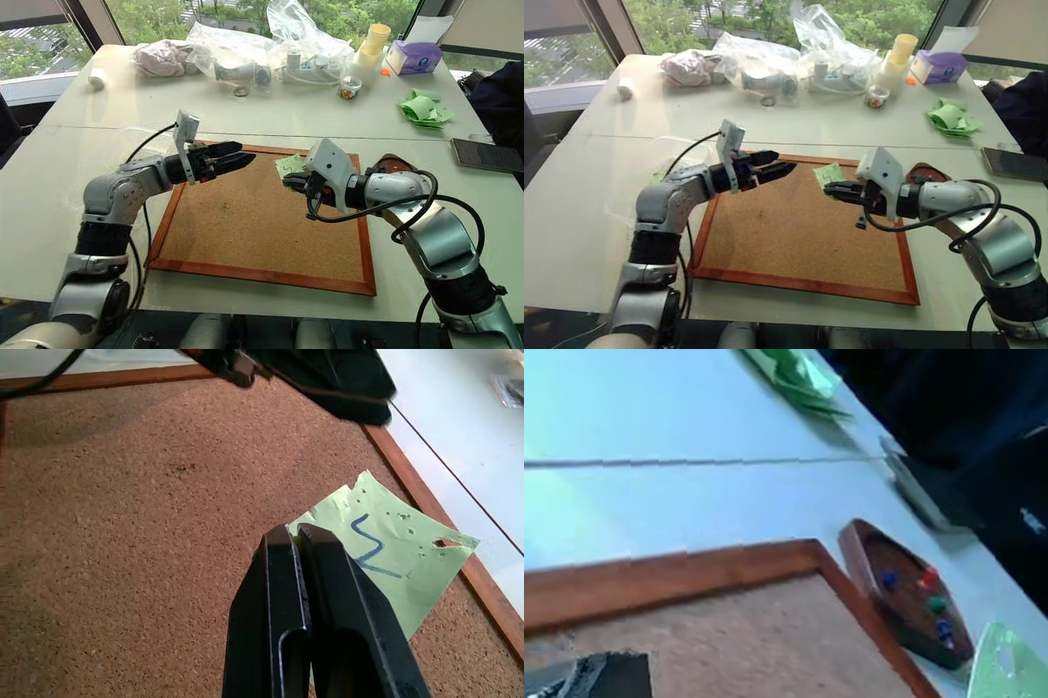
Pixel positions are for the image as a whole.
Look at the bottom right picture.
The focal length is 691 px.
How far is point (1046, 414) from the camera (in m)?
0.689
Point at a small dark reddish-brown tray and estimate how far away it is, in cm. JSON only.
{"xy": [911, 591], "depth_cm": 41.7}
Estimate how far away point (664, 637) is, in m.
0.222
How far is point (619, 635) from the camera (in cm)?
20.7
